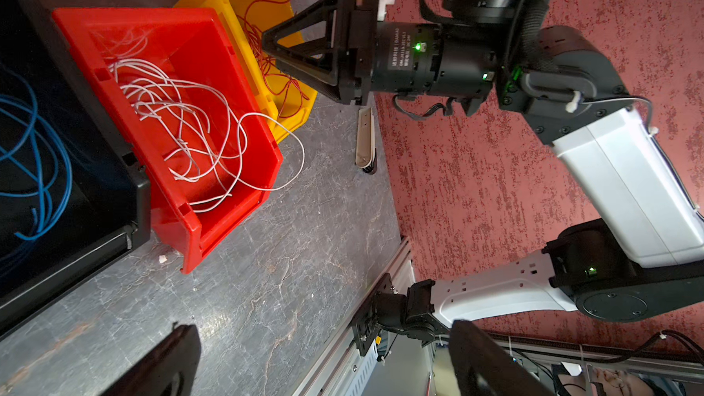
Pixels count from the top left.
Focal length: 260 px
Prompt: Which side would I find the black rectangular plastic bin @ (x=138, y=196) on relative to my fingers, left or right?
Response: The black rectangular plastic bin @ (x=138, y=196) lies to the gripper's left.

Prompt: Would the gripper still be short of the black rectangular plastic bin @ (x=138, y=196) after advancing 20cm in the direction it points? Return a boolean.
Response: false

